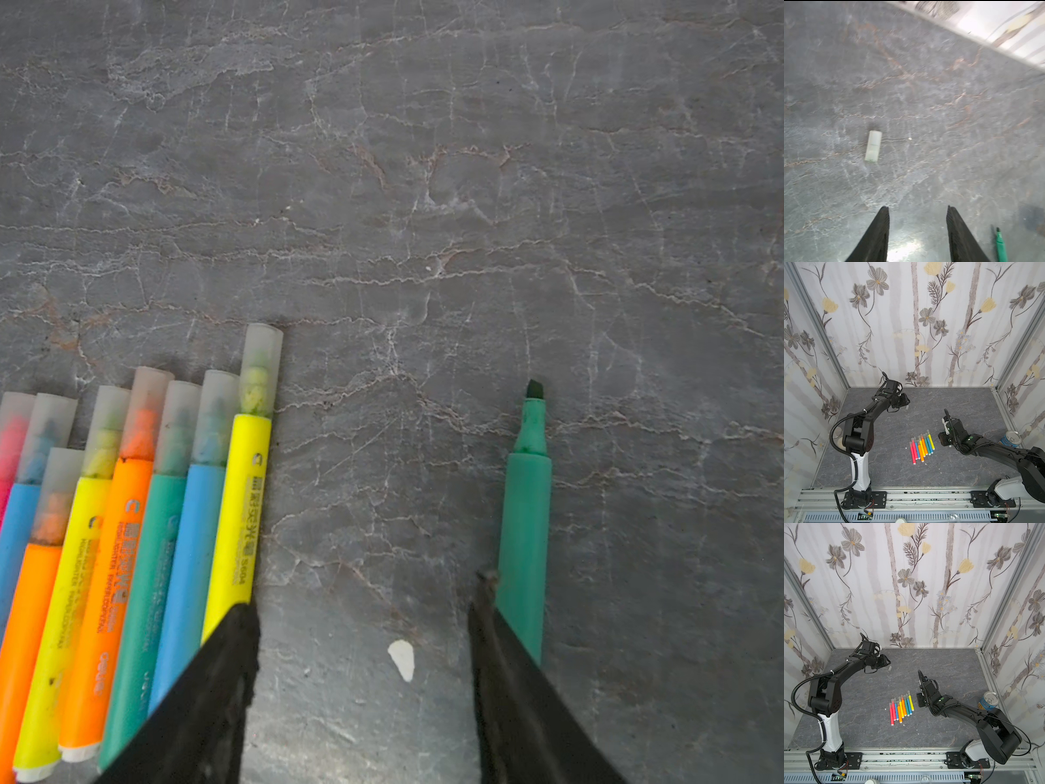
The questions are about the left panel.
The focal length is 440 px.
With respect to the gripper tips, the lateral displacement of the green pen at pixel (525, 517) is 0.058 metres right.
Looking down the gripper's axis, the fingertips are behind the green pen at pixel (525, 517) by 0.051 metres.
